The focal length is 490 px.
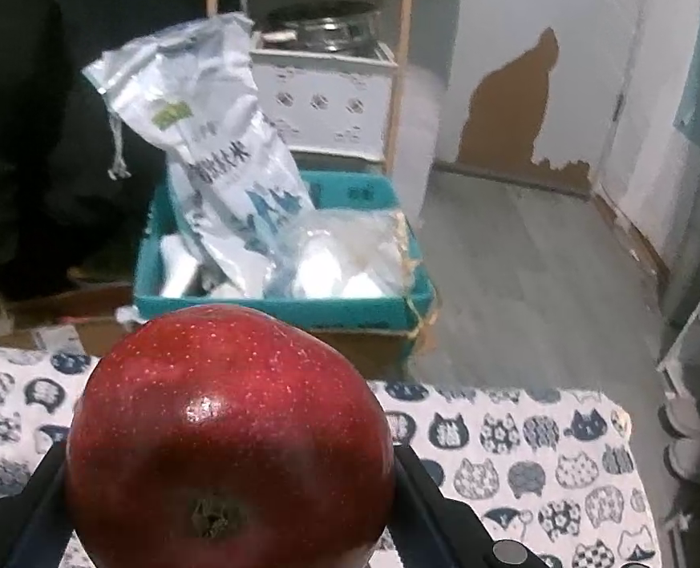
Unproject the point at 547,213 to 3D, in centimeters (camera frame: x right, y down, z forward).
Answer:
(69.1, -24.7, 160.9)

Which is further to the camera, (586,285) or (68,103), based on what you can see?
(586,285)

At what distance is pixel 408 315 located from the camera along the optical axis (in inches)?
23.01

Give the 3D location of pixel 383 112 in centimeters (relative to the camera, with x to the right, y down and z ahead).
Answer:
(6.1, -26.2, 73.2)

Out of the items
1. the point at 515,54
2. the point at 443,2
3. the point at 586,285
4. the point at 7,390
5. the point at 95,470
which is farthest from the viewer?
the point at 515,54

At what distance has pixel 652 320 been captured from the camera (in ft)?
4.166

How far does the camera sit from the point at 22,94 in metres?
0.472

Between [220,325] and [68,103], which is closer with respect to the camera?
[220,325]

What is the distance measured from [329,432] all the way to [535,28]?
167.3 centimetres

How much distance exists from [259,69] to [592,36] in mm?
1320

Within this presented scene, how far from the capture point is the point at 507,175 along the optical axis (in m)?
1.723

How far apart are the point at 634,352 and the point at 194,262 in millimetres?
1123

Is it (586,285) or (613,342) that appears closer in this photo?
(613,342)

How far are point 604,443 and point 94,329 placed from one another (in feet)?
2.402

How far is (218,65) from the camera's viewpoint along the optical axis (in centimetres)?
56.8

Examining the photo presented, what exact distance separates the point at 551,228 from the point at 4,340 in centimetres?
153.6

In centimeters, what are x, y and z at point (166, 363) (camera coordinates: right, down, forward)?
(-3.4, 1.5, 8.6)

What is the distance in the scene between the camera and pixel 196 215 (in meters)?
0.581

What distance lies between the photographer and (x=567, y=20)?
1.355 metres

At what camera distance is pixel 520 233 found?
1.475 m

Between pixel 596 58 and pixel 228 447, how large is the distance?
1.816 metres

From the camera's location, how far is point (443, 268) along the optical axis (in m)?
1.272

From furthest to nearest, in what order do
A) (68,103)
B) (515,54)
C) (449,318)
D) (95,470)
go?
1. (515,54)
2. (449,318)
3. (68,103)
4. (95,470)
